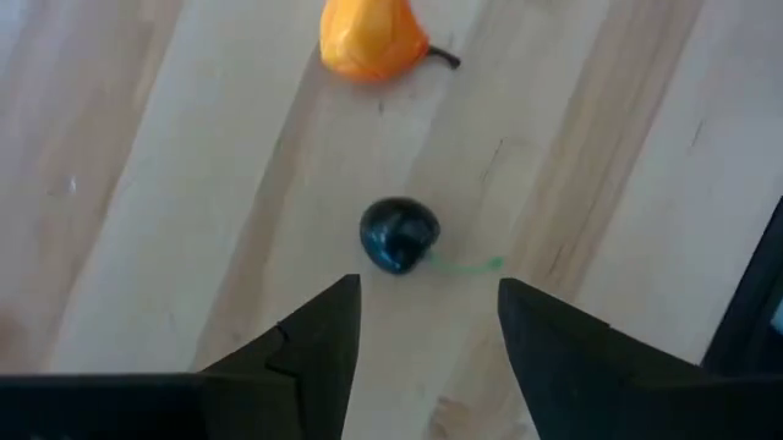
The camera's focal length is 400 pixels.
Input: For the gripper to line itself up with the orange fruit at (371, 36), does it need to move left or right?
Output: Left
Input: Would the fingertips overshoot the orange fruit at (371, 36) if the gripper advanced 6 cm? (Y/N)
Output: Y
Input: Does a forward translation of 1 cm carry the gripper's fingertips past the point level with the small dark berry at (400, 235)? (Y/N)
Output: N
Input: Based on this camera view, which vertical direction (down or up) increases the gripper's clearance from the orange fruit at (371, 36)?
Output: Down
